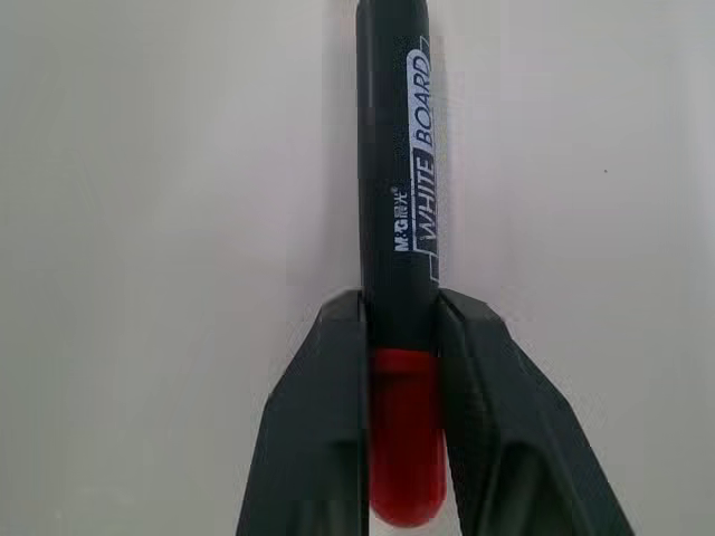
Depth to the red marker located at (397, 168), please.
The camera is 9.1 centimetres from the red marker located at (397, 168).

I'm wondering how far pixel (445, 154) is from the red marker located at (397, 168).
Just about 2.3 centimetres.

Has pixel (561, 304) got more than 20 centimetres of space between it and the camera?
no

Tell me the distance from the viewpoint to pixel (392, 412).
Roughly 8.3 centimetres.

Between pixel (698, 245) and pixel (434, 447), which is nearer the lens?
Looks like pixel (434, 447).

